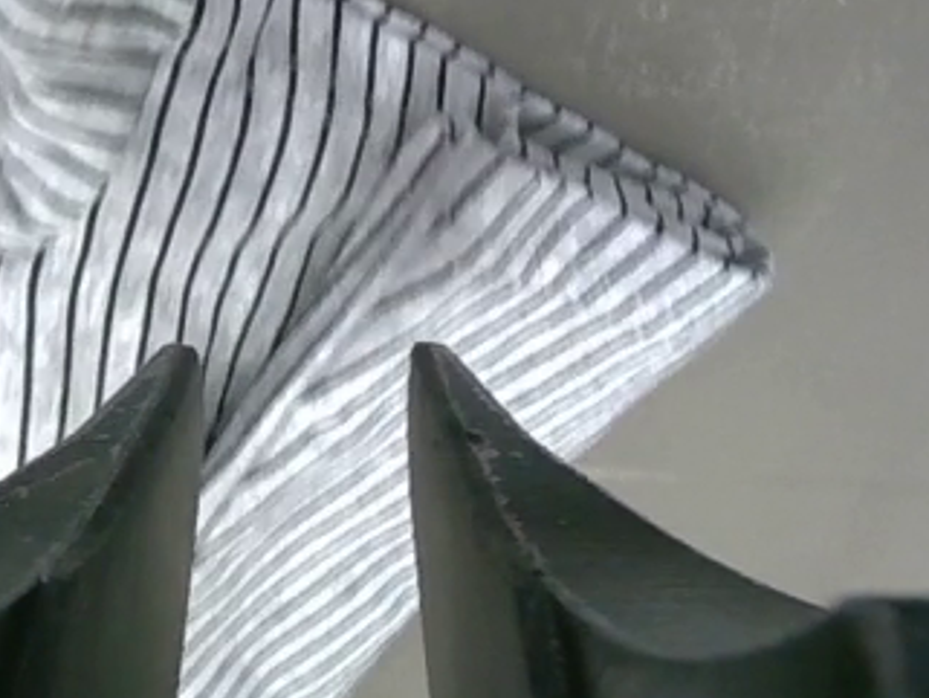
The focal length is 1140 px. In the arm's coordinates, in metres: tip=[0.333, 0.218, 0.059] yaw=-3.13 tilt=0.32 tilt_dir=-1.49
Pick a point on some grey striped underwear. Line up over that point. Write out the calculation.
Grey striped underwear: pixel (175, 137)
Spot straight below the gripper: (313, 216)
Error right in the picture ~ -0.021 m
Error up in the picture ~ 0.014 m
Picture right, in the arm's axes = (cos(yaw), sin(yaw)) = (cos(-3.13), sin(-3.13)) = (-1.000, -0.012)
Picture up, in the arm's axes = (-sin(yaw), cos(yaw)) = (0.012, -1.000)
Move = error right * picture right + error up * picture up = -0.021 * (-1.000, -0.012) + 0.014 * (0.012, -1.000) = (0.021, -0.014) m
Goal = tip + move = (0.333, 0.218) + (0.021, -0.014) = (0.354, 0.204) m
Distance to move = sqrt(0.021**2 + (-0.014)**2) = 0.025 m
Lined up before the move (within 0.02 m)? 0.025 >= 0.02, so no
